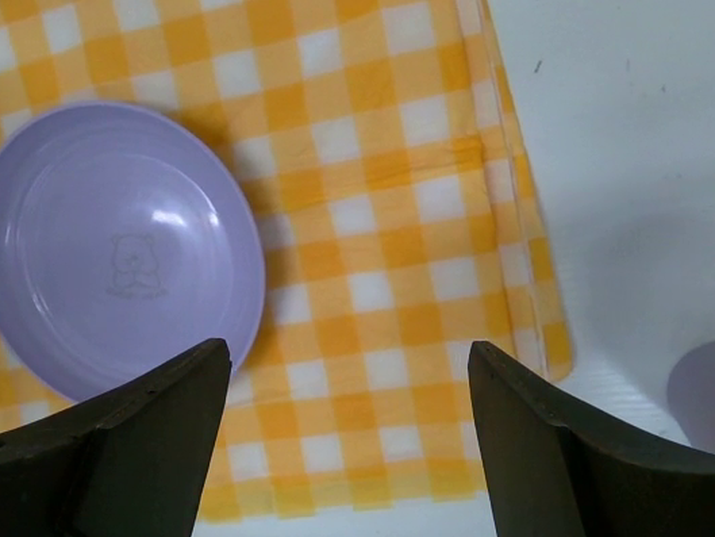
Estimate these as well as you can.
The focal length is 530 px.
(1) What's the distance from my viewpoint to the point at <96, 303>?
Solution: 35.8 cm.
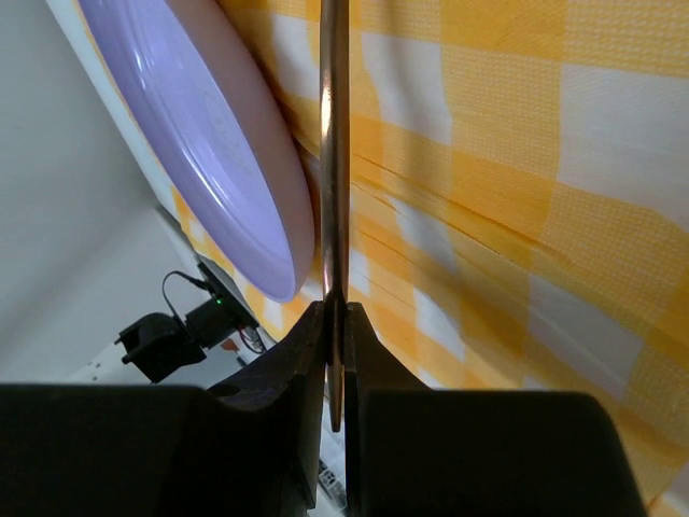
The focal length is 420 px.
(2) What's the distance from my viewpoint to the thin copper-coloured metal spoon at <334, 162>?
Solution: 10.8 cm.
